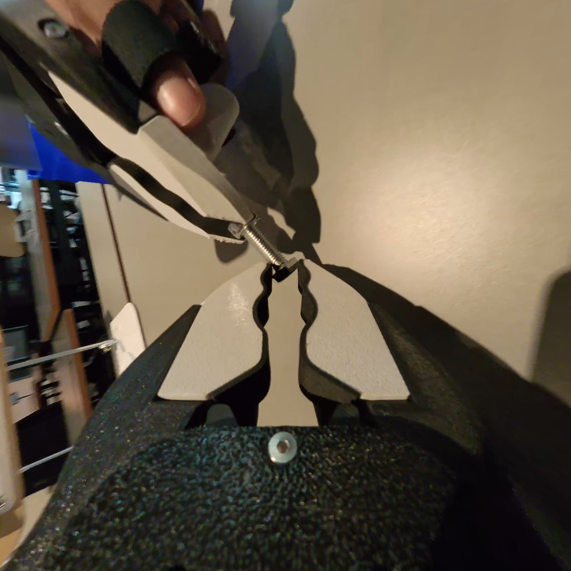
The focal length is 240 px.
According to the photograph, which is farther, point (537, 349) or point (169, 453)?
point (537, 349)

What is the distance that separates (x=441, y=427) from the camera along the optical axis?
58mm

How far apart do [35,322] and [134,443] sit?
250.8 cm

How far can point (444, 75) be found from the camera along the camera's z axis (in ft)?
0.355

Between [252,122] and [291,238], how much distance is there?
99mm

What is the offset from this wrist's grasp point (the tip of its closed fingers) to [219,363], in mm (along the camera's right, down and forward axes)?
(-20, 33, -72)

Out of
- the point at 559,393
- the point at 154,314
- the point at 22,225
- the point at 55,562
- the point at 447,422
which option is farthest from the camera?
the point at 22,225

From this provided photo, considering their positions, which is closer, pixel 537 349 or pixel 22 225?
pixel 537 349

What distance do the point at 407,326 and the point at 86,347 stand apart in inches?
19.59

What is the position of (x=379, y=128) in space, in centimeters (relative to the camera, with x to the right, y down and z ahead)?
(5.0, -8.4, 12.8)

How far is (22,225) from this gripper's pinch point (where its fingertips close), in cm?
210.8

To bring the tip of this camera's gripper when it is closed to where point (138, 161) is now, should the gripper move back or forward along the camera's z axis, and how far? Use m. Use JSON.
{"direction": "back", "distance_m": 0.034}

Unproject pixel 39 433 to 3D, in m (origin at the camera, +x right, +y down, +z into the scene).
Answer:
(-1.820, 1.092, 1.772)

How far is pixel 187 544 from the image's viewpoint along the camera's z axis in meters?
0.038

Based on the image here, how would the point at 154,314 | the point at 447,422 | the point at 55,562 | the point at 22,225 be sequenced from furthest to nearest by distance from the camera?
the point at 22,225 > the point at 154,314 > the point at 447,422 > the point at 55,562

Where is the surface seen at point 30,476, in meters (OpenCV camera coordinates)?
(-1.866, 1.397, 1.755)

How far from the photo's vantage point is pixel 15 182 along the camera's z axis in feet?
13.273

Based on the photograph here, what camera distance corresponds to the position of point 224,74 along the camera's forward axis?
0.665 ft

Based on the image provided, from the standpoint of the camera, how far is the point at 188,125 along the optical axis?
0.345 feet

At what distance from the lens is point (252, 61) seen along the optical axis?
0.594 ft

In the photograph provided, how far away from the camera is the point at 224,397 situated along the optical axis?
6.4cm

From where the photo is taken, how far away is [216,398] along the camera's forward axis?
63mm

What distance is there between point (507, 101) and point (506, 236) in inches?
2.11

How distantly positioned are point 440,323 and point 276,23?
8.66 inches

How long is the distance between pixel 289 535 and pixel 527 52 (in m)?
0.168

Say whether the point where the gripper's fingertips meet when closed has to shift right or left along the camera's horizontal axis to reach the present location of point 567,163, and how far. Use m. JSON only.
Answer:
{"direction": "right", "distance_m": 0.103}

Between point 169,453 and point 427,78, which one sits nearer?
point 169,453
